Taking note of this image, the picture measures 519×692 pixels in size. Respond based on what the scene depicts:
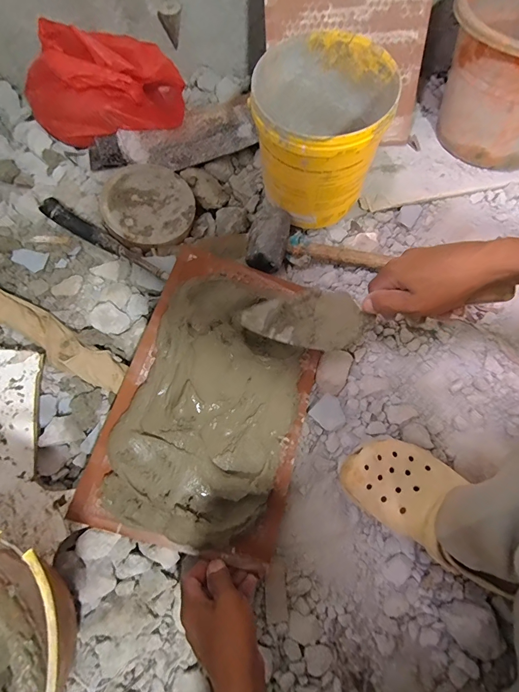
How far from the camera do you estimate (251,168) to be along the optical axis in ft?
2.261

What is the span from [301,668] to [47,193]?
2.705 ft

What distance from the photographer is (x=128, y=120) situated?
2.196 ft

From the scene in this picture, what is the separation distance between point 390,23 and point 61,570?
0.892 m

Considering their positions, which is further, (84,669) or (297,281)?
(297,281)

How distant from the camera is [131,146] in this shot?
0.680 metres

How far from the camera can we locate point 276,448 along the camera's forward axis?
487 mm

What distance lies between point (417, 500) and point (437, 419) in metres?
0.142

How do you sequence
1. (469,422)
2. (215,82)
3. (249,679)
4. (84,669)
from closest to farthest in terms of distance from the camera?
(249,679), (84,669), (469,422), (215,82)

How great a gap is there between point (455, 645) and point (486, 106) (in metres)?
0.767

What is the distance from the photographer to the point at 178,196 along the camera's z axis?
0.625 m

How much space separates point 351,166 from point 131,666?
26.89 inches

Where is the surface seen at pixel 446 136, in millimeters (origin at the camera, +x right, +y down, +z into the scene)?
(342, -384, 666)

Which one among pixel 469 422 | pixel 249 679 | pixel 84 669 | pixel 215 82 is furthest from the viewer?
pixel 215 82

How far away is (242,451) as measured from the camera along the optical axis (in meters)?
0.473

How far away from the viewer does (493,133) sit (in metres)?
0.601

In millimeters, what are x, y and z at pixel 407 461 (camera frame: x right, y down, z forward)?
(195, 152, 480)

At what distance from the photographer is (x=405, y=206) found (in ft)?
2.093

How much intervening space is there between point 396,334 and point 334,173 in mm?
257

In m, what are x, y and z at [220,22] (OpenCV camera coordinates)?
(-0.073, -0.603, 0.679)

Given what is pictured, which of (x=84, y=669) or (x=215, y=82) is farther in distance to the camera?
(x=215, y=82)

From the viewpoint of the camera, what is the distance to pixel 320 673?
0.444m

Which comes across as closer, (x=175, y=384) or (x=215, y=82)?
(x=175, y=384)
